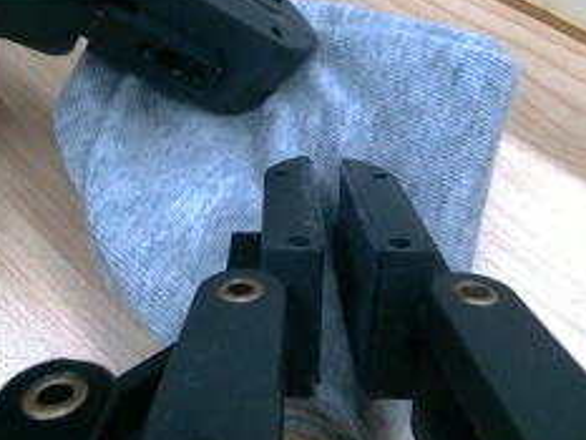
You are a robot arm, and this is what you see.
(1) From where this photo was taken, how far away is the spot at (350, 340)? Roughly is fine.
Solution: 83 millimeters
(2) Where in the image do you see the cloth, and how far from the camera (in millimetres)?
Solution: (375, 86), 93 millimeters
